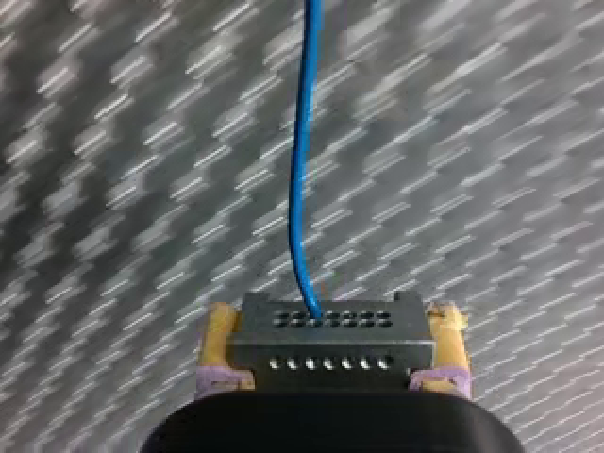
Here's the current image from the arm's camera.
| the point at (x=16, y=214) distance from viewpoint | 18.0 cm |
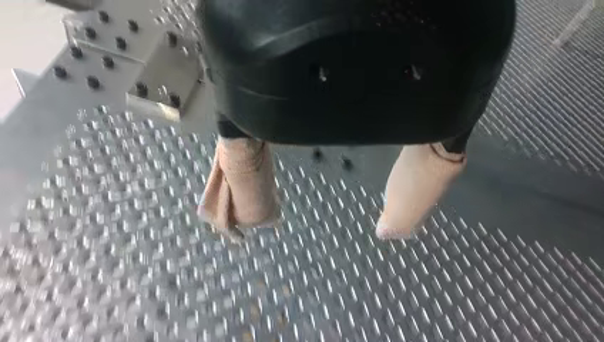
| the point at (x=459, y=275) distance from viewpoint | 37.4 cm |
